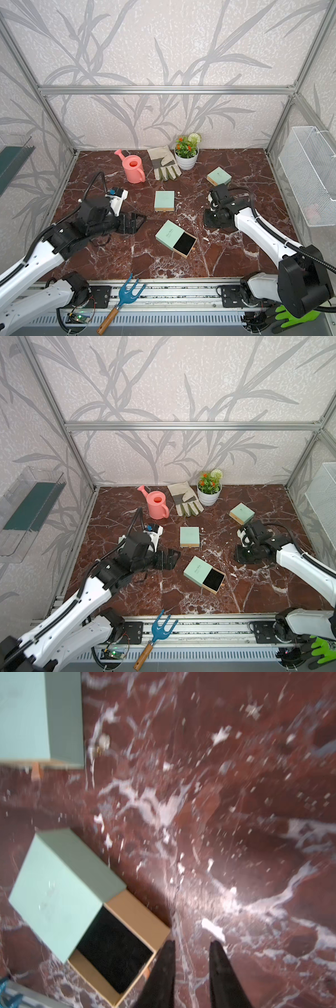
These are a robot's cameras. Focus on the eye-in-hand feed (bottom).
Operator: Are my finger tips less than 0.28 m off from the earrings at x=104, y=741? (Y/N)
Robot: Y
